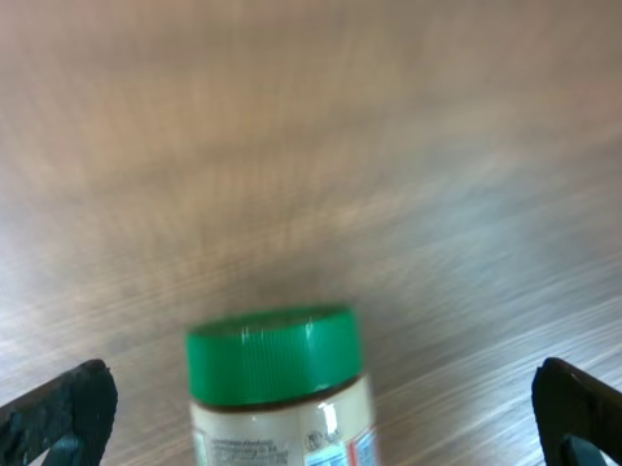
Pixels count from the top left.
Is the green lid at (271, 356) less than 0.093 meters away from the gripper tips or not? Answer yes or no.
yes
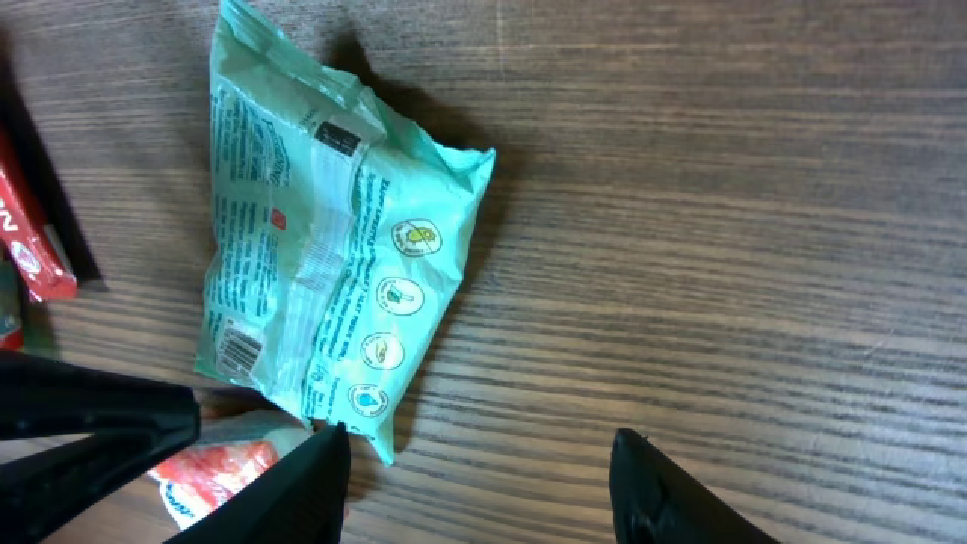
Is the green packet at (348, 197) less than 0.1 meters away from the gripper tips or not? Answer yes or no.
yes
